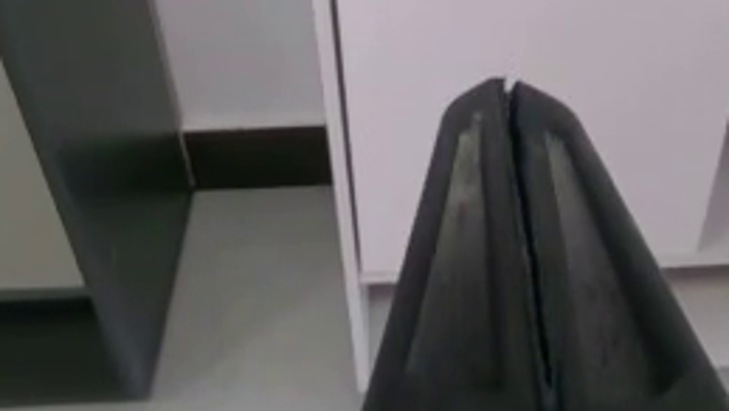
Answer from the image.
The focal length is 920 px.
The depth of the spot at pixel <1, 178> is 60.2 cm.
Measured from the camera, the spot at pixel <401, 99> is 56.1 cm away.
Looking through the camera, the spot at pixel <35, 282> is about 66.6 cm away.
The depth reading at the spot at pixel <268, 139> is 91.4 cm.
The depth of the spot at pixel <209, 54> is 85.7 cm.
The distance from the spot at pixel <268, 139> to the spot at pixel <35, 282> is 30.8 cm.
